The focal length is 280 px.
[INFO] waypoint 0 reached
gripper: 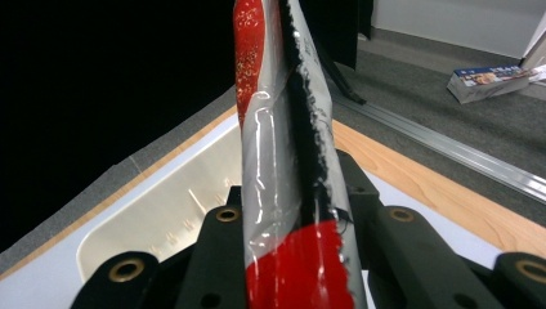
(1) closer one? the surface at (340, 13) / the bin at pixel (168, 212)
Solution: The bin at pixel (168, 212)
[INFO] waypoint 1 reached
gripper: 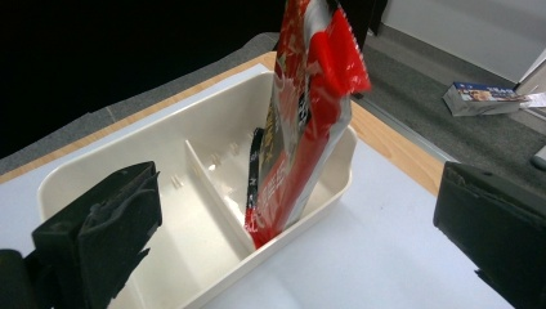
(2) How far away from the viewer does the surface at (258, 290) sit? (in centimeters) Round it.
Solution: 25cm
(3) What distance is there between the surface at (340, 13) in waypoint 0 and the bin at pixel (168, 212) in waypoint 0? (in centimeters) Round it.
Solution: 117cm
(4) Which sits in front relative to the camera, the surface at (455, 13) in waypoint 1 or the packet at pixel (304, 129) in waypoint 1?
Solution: The packet at pixel (304, 129) in waypoint 1
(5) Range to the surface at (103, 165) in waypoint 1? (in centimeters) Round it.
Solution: 24cm
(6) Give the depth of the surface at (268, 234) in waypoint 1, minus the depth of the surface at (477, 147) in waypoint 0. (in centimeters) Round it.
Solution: -86cm
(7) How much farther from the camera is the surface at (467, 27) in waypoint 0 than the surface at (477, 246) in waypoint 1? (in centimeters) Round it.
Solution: 124cm
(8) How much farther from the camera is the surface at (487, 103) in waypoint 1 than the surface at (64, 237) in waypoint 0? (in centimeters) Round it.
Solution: 78cm
